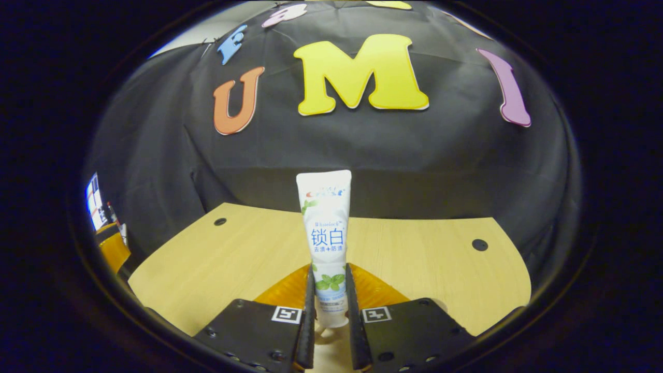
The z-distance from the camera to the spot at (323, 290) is 10.5 cm.
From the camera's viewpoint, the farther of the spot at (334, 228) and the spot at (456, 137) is the spot at (456, 137).
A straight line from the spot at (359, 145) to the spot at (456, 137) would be 27.4 cm long.
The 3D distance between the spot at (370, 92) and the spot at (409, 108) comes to 11.2 cm.
